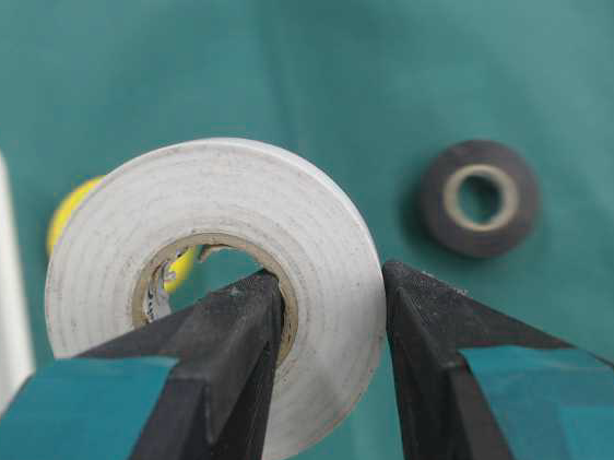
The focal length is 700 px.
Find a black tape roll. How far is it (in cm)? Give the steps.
Position in the image: (489, 161)
Edge pixels: (429, 172), (532, 224)
Size in the image = √((532 − 429)² + (224 − 172)²) = 115 px
Actual size ≈ 6.6 cm
Distance = focal length × actual size ÷ size in the image = 700 × 6.6 ÷ 115 = 40.2 cm
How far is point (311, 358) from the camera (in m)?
0.155
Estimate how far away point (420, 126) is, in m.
0.418
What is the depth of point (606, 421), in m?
0.081
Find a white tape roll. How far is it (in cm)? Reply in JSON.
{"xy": [247, 196], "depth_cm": 14.4}
